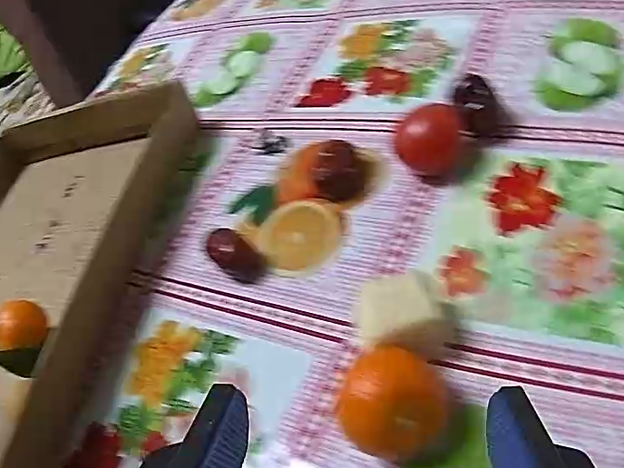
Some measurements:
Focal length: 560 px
With pixel x increasing to the right, is the tomato at <429, 140>'s x-coordinate minus the image centre's x negative or positive?
positive
Does a band rising from the image's bottom edge touch the pale chunk before it touches the tomato at <429, 140>?
yes
If you had to point to where the pale chunk isn't, would you point left or right of centre?
left
